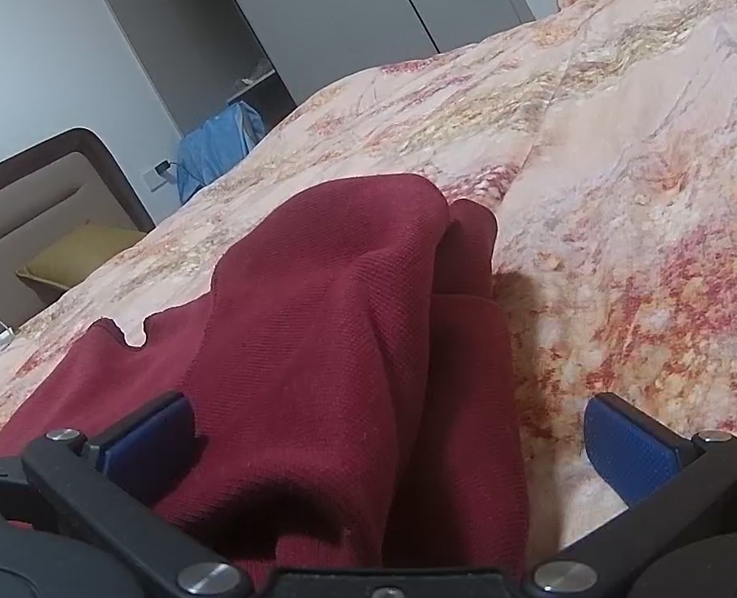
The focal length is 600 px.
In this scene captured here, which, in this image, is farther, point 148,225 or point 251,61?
point 251,61

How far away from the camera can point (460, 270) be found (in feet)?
0.499

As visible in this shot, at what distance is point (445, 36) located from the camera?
2.694 metres

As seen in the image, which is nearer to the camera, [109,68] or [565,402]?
[565,402]

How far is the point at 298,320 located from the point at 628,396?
3.04 inches

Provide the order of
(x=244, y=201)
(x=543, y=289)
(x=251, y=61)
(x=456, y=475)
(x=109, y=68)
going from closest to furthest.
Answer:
(x=456, y=475) → (x=543, y=289) → (x=244, y=201) → (x=109, y=68) → (x=251, y=61)

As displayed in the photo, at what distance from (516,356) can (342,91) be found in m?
1.607

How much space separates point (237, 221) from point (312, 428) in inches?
27.83

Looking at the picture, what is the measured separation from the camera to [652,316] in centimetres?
14.4

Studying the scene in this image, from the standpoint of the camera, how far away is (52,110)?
2.371 m

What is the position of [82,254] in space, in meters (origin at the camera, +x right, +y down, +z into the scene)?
(-0.953, -0.136, 1.861)

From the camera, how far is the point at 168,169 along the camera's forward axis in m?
2.884

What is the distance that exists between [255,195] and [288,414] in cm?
85.5

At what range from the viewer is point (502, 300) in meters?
0.193

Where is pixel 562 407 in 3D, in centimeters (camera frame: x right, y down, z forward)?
(4.7, 2.7, 14.0)

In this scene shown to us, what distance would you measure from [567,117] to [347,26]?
9.125 feet

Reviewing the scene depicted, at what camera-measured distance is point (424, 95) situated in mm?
989

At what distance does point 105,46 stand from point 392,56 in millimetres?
1480

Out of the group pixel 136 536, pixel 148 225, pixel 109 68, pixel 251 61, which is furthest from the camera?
pixel 251 61

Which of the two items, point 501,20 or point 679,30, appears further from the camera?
point 501,20

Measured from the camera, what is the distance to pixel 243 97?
10.686 ft

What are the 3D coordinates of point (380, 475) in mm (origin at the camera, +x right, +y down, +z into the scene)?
(2, 31, 103)

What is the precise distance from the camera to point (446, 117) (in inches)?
21.67
